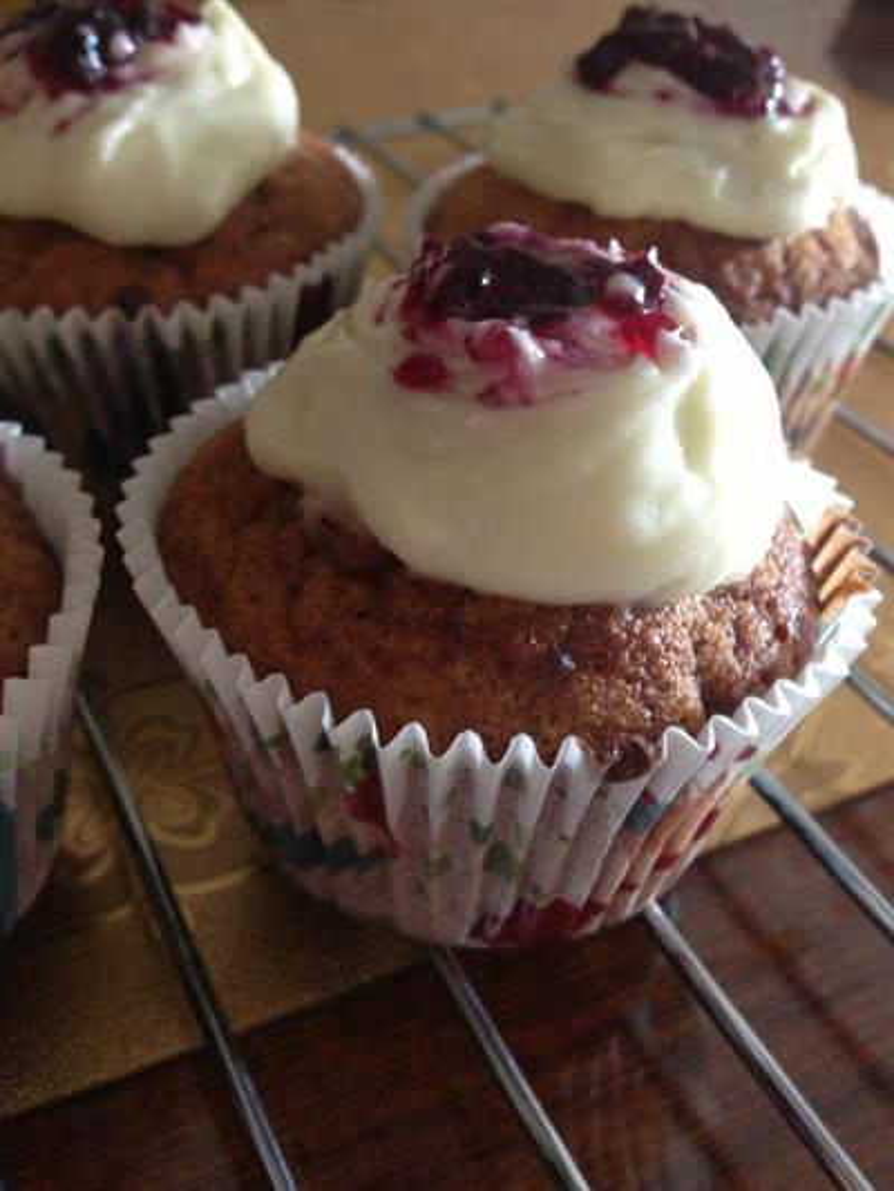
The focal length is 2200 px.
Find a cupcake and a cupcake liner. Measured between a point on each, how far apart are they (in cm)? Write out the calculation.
Cupcake: at (497, 586), depth ≈ 20.8 cm
Cupcake liner: at (468, 798), depth ≈ 21.2 cm
Gap in the image plane ≈ 2.1 cm
Depth gap = 21.2 - 20.8 = 0.4 cm
Distance = √(gap in the image plane² + depth gap²) = √(2.1² + 0.4²) = 2.1 cm
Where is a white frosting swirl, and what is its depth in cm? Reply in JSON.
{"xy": [541, 463], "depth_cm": 20.6}
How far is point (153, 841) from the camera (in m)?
0.244
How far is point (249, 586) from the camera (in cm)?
22.0
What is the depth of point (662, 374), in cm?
20.9
